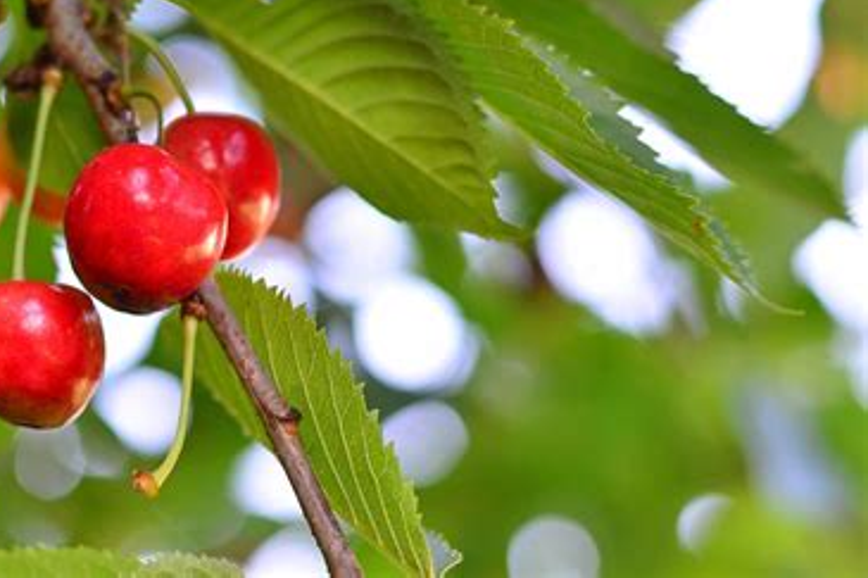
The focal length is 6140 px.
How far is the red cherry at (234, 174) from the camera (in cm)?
86.3
